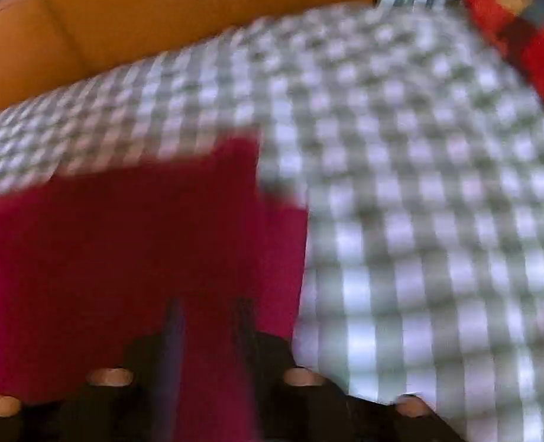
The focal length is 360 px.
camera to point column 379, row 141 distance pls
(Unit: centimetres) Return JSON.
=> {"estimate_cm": 22.1}
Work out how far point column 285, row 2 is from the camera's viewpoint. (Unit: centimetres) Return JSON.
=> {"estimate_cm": 36.5}
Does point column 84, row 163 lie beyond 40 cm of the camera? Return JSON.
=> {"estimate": false}
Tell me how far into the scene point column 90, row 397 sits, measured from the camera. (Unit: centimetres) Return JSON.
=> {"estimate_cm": 6.5}
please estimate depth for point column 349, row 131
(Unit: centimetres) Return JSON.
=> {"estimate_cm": 23.1}
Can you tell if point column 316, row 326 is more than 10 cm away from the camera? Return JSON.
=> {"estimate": true}
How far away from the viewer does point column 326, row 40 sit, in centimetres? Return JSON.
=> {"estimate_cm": 28.6}
